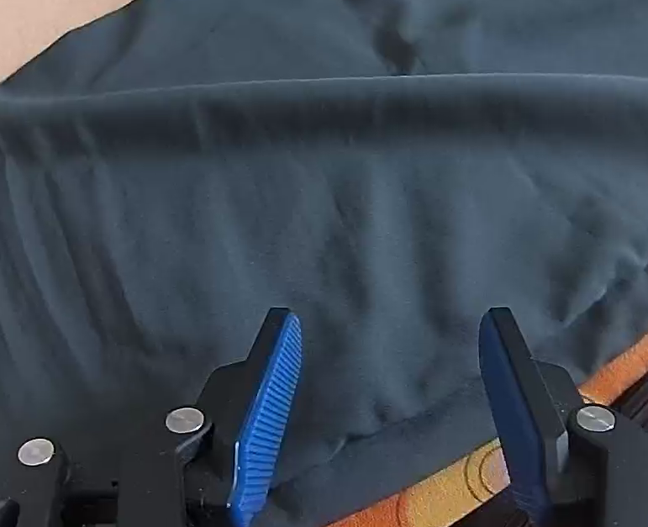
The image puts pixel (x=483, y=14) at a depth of 18.7cm.
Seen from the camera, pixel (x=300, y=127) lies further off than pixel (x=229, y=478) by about 9.2cm.
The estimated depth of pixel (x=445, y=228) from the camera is 14.9cm.
